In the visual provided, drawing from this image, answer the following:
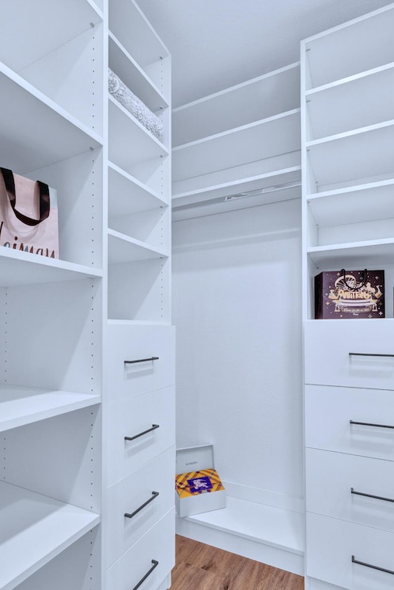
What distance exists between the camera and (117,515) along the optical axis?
1044 mm

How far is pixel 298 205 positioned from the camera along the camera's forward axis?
6.37 feet

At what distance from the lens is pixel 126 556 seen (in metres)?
1.07

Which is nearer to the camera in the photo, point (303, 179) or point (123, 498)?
point (123, 498)

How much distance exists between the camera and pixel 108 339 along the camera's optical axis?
1045mm

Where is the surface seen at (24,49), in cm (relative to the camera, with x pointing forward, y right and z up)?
(119, -57, 80)

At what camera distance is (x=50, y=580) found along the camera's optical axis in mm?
982

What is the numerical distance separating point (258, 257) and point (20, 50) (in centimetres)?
140

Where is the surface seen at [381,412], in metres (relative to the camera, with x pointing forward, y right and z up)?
(1.28, 0.73, -0.47)

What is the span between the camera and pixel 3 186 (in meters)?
0.88

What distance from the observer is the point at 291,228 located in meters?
1.96

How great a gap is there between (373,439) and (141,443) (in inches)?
35.9

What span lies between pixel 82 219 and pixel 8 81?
1.26 feet

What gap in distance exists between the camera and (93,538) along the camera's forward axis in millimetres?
942

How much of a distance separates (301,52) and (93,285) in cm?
141

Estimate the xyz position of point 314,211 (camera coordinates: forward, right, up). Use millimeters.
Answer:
(1651, 569, 397)

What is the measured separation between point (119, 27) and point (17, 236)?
1.12 metres

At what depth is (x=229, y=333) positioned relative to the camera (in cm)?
208

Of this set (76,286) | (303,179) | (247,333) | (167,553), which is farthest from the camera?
(247,333)

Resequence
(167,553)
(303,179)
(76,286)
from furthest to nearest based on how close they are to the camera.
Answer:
(303,179)
(167,553)
(76,286)

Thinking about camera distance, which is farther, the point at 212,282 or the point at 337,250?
the point at 212,282

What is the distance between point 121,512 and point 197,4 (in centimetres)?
198

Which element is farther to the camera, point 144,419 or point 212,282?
point 212,282
